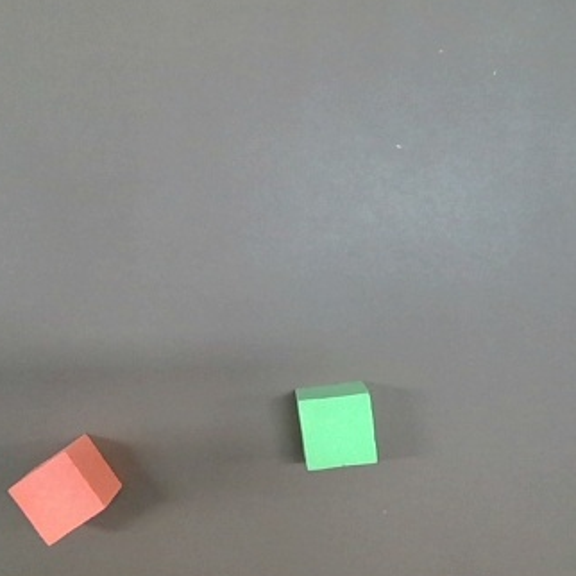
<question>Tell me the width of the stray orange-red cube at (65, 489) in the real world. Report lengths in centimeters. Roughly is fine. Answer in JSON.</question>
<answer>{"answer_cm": 8}</answer>
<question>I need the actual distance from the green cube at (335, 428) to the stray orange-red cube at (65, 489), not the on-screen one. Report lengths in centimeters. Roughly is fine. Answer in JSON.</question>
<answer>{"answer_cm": 23}</answer>
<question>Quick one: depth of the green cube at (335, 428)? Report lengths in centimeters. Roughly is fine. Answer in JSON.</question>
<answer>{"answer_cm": 56}</answer>
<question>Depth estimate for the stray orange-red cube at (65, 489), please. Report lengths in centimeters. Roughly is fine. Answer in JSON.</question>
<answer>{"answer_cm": 58}</answer>
